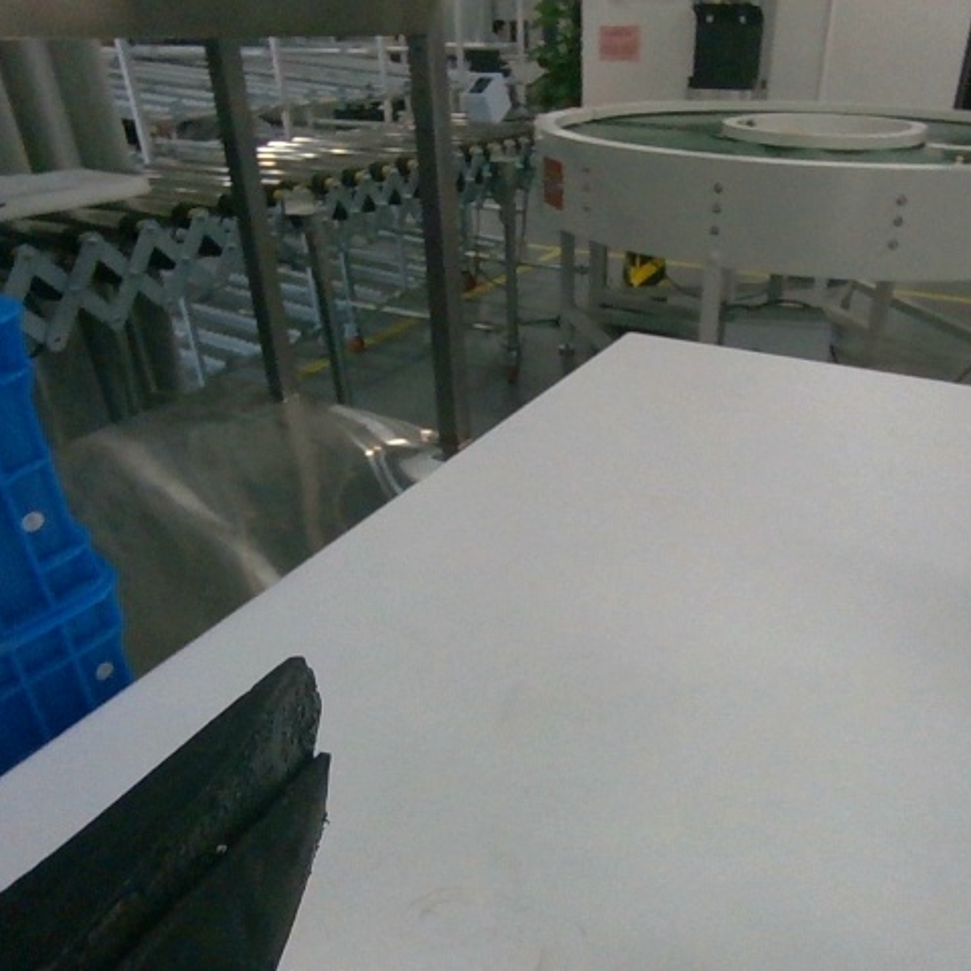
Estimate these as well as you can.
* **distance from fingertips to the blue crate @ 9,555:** 44 centimeters.
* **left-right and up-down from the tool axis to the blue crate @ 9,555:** Left 31 centimeters / down 17 centimeters.
